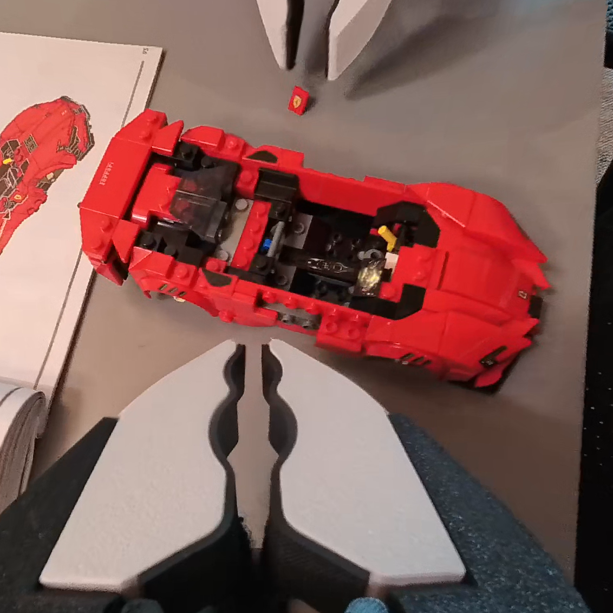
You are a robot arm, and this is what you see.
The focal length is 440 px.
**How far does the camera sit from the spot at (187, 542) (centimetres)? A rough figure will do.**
6

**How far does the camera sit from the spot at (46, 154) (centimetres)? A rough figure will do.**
20

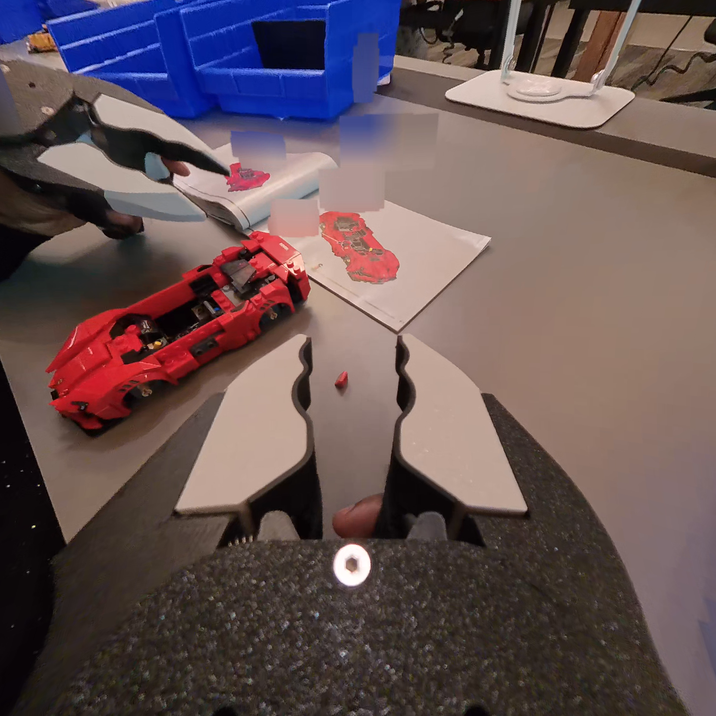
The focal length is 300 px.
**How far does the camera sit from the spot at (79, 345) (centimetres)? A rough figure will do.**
18

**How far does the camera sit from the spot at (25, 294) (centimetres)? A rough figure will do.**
25

